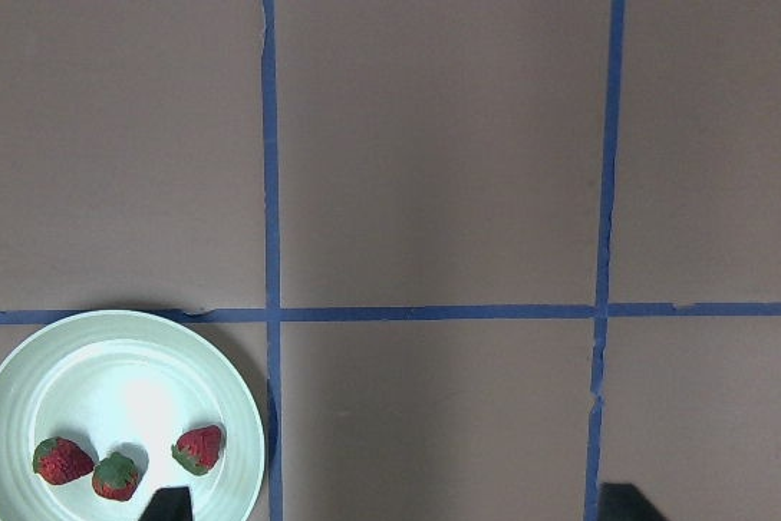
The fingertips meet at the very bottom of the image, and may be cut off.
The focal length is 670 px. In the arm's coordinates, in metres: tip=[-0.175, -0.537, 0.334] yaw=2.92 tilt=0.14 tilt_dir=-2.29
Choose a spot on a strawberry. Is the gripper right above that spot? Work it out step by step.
Strawberry: pixel (61, 460)
Going straight down, the gripper lands at: (342, 358)
Error right in the picture ≈ -0.196 m
Error up in the picture ≈ -0.064 m
Picture right, in the arm's axes = (cos(yaw), sin(yaw)) = (cos(2.92), sin(2.92)) = (-0.976, 0.220)
Picture up, in the arm's axes = (-sin(yaw), cos(yaw)) = (-0.220, -0.976)
Move = error right × picture right + error up × picture up = -0.196 × (-0.976, 0.220) + (-0.064) × (-0.220, -0.976) = (0.205, 0.019) m
New position = tip + move = (-0.175, -0.537) + (0.205, 0.019) = (0.030, -0.518) m
Length of the move = √(0.205² + 0.019²) = 0.206 m
Lined up (within 0.02 m)? 0.206 ≥ 0.02, so no
